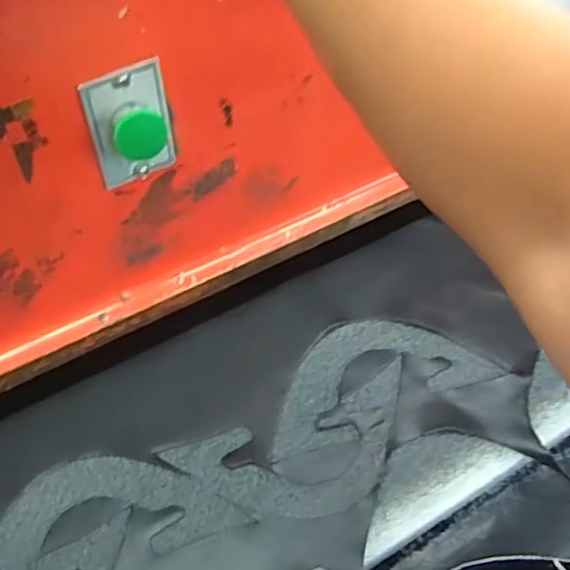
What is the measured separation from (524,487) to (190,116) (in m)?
0.444

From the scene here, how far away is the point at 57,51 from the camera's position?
40.8cm

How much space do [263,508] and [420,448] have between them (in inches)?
6.09

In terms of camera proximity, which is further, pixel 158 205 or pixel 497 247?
pixel 158 205

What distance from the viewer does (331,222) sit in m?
0.661

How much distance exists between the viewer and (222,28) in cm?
46.4

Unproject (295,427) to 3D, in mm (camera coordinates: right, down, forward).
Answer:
(9, 136, 574)

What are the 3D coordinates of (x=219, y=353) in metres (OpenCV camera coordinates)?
(-0.067, 0.071, 0.622)

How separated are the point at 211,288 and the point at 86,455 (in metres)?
0.199

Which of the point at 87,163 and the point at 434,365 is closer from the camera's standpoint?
the point at 87,163

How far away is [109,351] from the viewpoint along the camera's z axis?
1.954ft

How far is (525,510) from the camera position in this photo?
54.9cm

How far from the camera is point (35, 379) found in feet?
1.865

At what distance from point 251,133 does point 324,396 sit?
0.836 feet

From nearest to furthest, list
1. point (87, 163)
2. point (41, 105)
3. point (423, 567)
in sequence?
1. point (41, 105)
2. point (87, 163)
3. point (423, 567)

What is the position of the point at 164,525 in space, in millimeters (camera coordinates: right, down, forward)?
(-105, 208, 511)

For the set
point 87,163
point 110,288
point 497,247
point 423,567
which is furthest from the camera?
point 110,288

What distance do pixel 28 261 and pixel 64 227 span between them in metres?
0.042

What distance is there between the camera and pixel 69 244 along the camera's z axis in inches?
20.12

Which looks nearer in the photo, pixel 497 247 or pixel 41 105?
pixel 497 247

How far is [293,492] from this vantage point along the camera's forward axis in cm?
53.1

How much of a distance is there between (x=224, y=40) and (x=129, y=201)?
0.145 metres

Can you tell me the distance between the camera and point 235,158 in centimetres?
55.3
